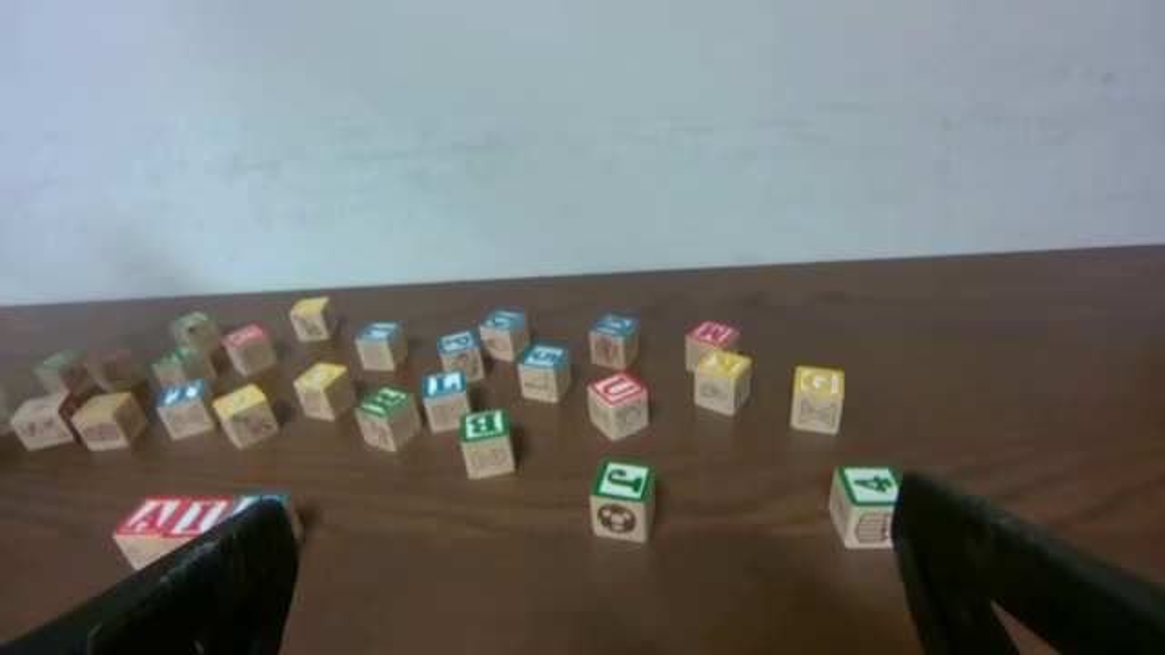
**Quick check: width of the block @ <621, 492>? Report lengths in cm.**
around 3.3 cm

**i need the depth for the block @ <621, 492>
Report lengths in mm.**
around 316 mm

